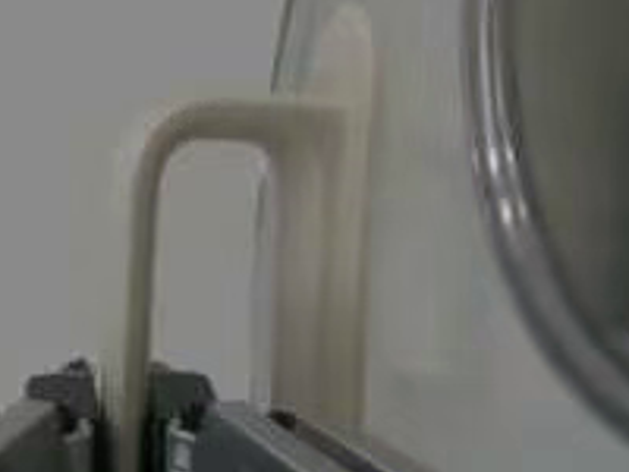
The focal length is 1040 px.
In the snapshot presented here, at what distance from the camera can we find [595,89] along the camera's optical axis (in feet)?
1.103

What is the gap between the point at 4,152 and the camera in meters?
0.495

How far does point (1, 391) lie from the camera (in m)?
0.510

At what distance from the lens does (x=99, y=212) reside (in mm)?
509

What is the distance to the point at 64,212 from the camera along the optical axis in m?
0.505

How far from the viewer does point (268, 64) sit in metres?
0.517

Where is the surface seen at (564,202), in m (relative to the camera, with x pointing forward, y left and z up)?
(0.328, -0.071, 0.011)

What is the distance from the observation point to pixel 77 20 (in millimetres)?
495

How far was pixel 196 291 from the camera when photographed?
52.3 cm

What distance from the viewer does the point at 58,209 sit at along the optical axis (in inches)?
19.84
